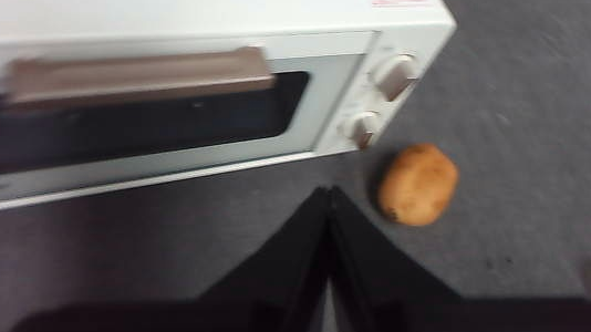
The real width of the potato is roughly 6.2 centimeters.
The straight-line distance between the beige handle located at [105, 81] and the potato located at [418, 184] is 29.1 centimeters.
